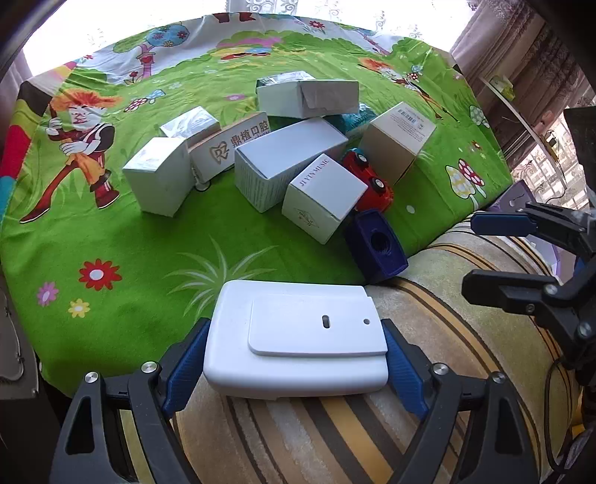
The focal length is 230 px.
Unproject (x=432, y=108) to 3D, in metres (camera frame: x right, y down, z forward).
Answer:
(0.279, -0.301, 0.326)

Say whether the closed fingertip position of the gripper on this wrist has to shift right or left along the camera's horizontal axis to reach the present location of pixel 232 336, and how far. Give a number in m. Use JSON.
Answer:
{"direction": "left", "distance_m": 0.026}

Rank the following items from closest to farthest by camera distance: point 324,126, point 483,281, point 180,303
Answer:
point 483,281 < point 180,303 < point 324,126

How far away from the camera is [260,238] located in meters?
0.165

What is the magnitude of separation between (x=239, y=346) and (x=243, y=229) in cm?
9.6

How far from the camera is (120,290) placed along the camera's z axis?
128 mm

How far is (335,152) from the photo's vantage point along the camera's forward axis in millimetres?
162

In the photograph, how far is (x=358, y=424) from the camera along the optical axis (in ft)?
0.271

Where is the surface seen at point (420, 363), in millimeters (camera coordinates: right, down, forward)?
(49, 41, 73)

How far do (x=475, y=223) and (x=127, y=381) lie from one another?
0.231 metres

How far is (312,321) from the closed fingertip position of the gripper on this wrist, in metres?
0.030

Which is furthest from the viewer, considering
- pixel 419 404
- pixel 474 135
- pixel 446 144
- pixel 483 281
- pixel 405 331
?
pixel 474 135

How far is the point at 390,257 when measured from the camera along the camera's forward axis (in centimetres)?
15.2

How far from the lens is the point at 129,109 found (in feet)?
0.670

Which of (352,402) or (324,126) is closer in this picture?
(352,402)

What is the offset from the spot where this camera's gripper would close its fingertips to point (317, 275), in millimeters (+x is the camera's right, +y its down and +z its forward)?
(17, -22, 32)

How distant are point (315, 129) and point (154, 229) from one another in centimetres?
14.7

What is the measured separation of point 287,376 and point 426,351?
0.250 ft

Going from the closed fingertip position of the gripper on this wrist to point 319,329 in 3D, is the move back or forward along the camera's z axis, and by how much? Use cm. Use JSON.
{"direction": "back", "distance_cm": 3.1}

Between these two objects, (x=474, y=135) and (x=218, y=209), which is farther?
(x=474, y=135)

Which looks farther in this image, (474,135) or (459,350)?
(474,135)

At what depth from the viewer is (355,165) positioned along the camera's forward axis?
16.6 cm

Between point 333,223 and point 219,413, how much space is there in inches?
4.99

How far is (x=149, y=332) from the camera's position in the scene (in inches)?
4.85

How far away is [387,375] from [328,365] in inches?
1.12

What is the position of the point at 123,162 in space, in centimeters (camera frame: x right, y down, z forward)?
(-17.4, -9.7, 17.2)

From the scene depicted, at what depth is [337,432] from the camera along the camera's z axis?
81 mm
